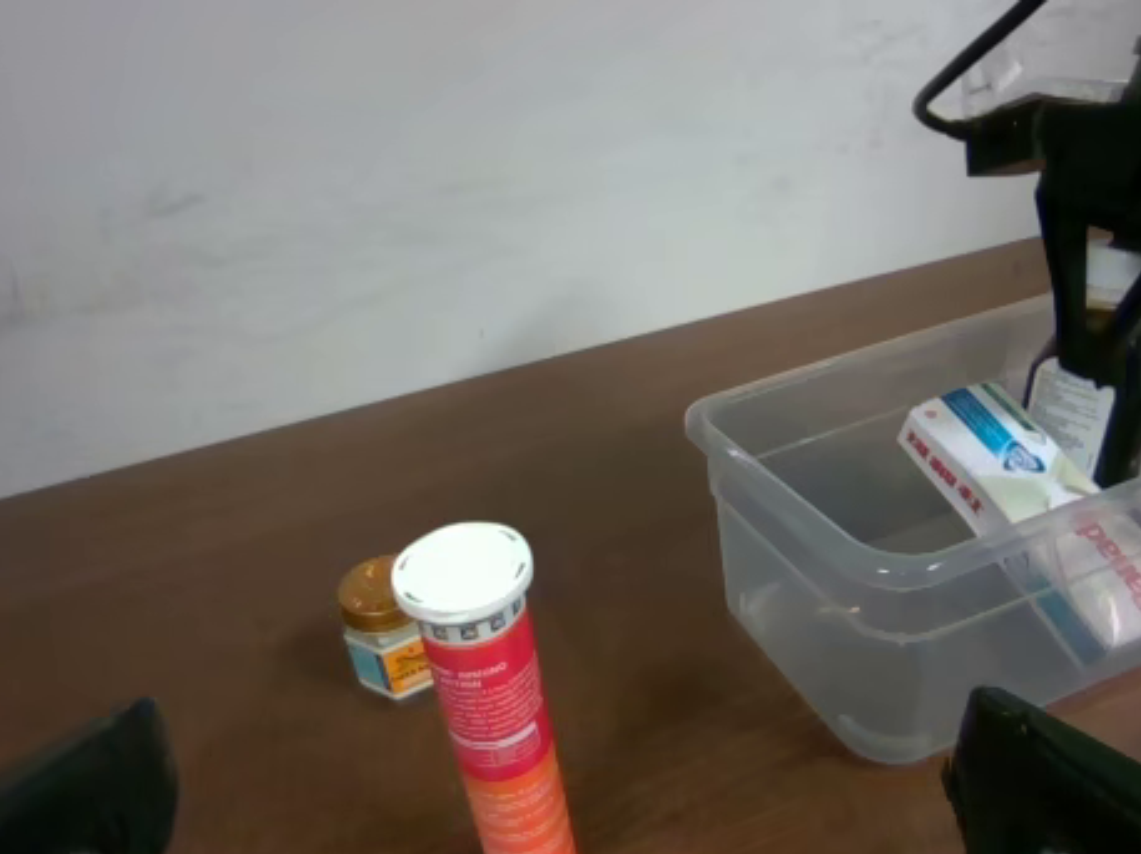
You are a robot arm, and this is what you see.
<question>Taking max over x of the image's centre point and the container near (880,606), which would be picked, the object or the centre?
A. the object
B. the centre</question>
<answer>A. the object</answer>
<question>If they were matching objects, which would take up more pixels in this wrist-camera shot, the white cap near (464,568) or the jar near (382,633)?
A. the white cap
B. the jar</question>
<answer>A. the white cap</answer>
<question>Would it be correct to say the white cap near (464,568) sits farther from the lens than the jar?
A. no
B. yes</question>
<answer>A. no</answer>
